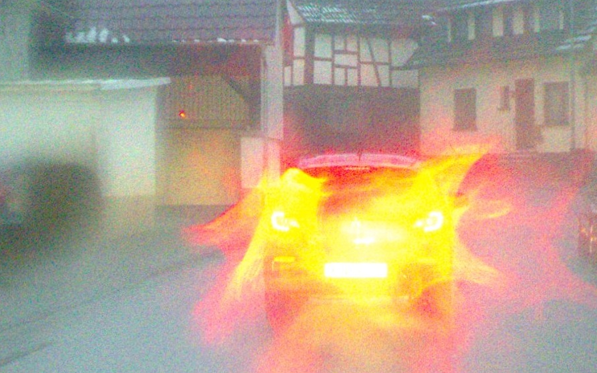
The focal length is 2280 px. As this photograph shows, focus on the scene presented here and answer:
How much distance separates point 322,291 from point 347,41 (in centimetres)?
6147

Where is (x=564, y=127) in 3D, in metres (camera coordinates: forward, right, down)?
(72.52, 8.44, -1.86)

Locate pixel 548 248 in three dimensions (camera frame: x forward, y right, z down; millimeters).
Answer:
(18577, 2033, 504)

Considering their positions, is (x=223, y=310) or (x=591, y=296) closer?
(x=223, y=310)

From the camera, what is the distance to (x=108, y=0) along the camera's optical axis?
153ft

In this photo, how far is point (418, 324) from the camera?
1861 centimetres

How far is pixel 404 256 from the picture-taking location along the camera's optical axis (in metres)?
18.7

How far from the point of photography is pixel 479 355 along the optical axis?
18.6 m

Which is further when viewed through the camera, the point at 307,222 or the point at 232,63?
the point at 232,63

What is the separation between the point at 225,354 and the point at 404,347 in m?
2.73

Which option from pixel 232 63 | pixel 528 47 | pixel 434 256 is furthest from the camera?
pixel 528 47

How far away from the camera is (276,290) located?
18.7 m

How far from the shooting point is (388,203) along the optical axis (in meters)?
18.7

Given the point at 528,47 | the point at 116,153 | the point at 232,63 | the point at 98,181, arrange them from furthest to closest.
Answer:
the point at 528,47 > the point at 232,63 > the point at 116,153 > the point at 98,181

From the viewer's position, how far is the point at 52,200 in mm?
28577

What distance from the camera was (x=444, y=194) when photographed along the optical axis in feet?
61.5

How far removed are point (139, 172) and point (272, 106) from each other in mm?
14128

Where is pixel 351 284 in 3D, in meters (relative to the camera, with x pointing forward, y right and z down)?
(18.67, 0.43, 0.79)

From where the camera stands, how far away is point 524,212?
18551 millimetres

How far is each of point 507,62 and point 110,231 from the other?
4439 centimetres

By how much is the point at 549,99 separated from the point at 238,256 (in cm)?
5582

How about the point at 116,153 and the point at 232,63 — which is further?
the point at 232,63

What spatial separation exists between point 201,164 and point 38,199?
25724 millimetres
